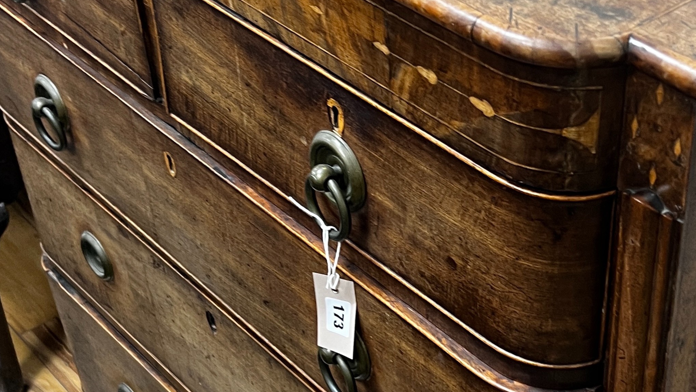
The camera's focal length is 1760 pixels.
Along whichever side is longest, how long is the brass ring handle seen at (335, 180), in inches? 3.0 inches.
